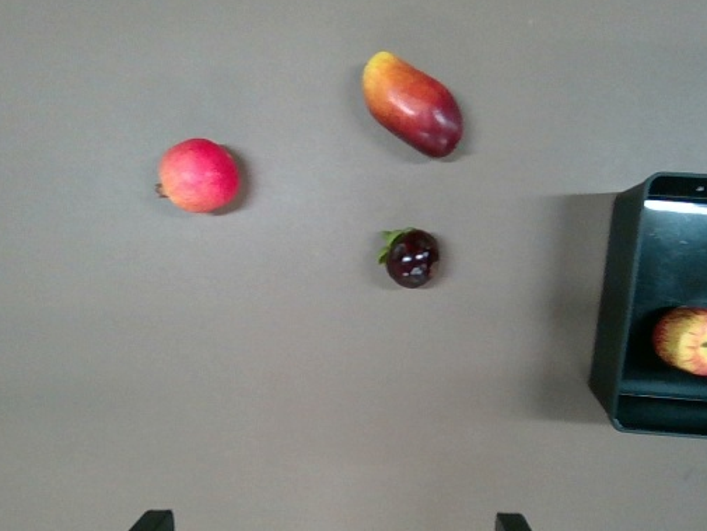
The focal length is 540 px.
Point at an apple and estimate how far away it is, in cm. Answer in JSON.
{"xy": [696, 342], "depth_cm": 53.1}
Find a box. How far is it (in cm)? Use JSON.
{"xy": [616, 315], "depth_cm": 53.3}
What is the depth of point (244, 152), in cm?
60.0
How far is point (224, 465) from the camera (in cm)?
66.8
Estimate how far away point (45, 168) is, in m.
0.62
